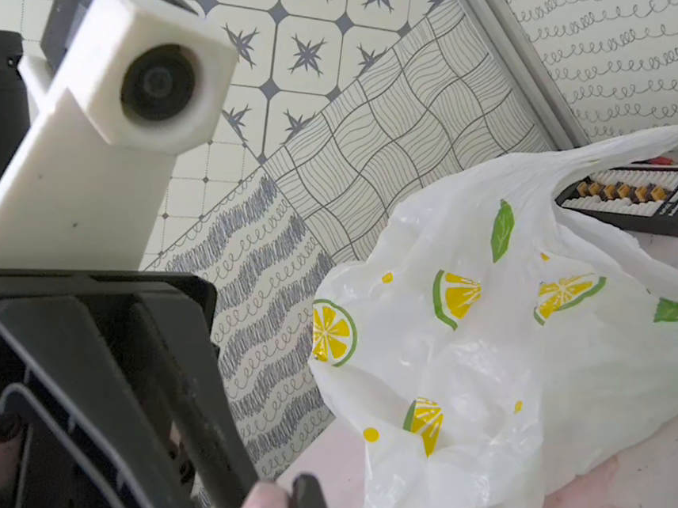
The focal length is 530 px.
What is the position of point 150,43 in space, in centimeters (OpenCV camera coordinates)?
(-4.4, -4.6, 11.6)

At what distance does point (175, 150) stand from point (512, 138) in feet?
2.120

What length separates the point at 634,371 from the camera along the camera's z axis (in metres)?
0.378

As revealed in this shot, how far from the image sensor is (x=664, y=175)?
549 mm

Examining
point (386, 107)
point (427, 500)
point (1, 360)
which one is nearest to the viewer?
point (1, 360)

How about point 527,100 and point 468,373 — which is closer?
point 468,373

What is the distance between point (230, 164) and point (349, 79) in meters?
0.171

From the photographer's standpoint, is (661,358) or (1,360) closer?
(1,360)

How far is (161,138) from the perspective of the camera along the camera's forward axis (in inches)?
5.27

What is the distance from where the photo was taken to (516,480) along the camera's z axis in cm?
36.3

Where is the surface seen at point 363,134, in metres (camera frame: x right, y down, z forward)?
(0.026, -0.137, 0.639)

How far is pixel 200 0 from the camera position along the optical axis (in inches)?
21.45

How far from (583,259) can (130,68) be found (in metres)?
0.435

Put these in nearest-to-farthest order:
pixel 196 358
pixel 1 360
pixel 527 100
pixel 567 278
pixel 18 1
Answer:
pixel 1 360, pixel 196 358, pixel 567 278, pixel 18 1, pixel 527 100

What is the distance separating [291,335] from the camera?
650mm

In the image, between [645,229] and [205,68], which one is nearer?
[205,68]

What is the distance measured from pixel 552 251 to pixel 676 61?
22.0 cm

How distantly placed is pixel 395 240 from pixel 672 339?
0.790ft

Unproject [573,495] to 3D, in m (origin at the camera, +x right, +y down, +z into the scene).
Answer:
(0.156, 0.151, 0.400)

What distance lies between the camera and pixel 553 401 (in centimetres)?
36.9

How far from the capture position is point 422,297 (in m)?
0.544

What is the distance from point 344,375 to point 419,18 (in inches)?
15.91

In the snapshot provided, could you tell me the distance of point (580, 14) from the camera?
57.7 centimetres
